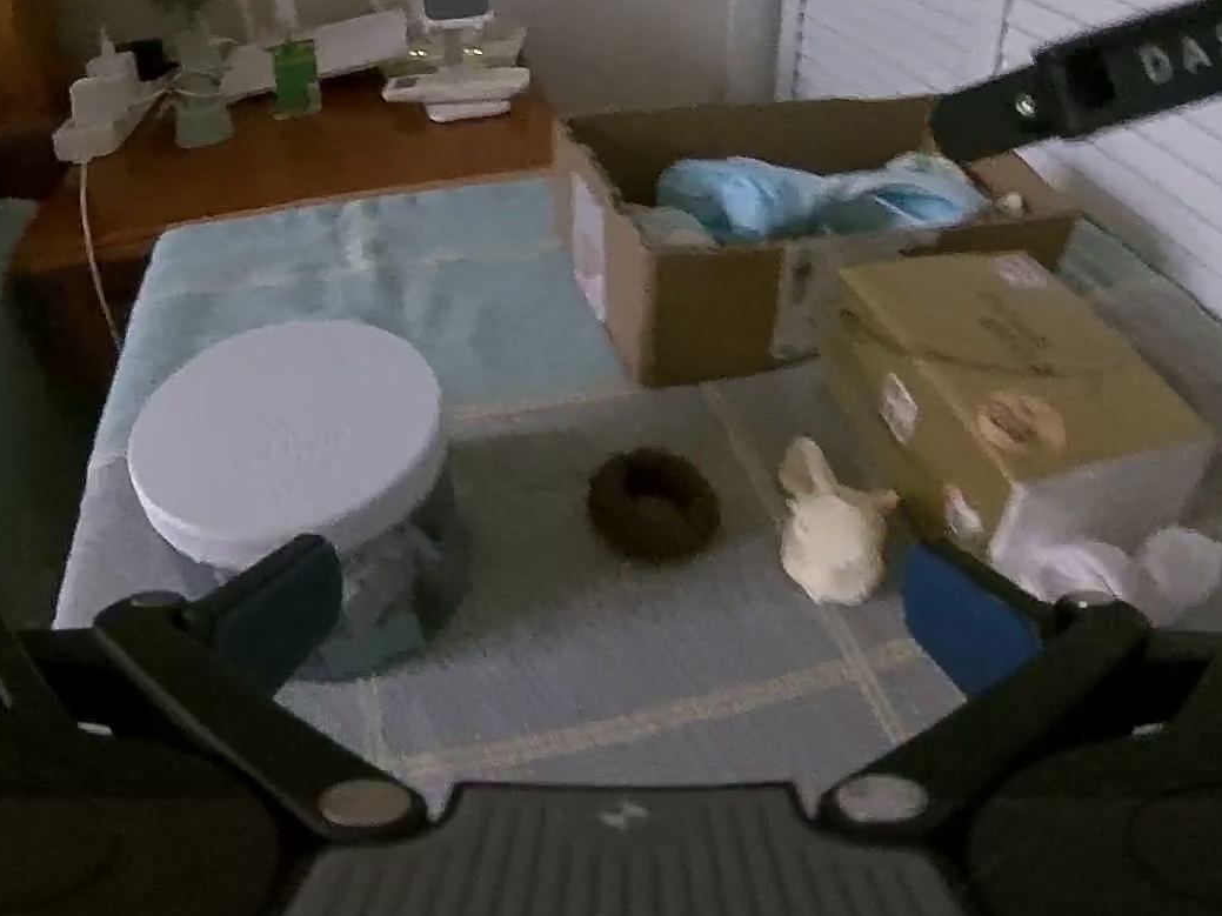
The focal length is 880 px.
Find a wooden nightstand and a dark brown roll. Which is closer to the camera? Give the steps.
Wooden nightstand: pixel (361, 144), depth ≈ 73.2 cm
Dark brown roll: pixel (648, 500), depth ≈ 30.7 cm
Compare the depths: 30.7 < 73.2
Closer: dark brown roll
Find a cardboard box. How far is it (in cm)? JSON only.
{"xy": [740, 308], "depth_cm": 35.2}
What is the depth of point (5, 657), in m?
0.07
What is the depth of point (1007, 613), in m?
0.10
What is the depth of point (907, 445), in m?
0.30
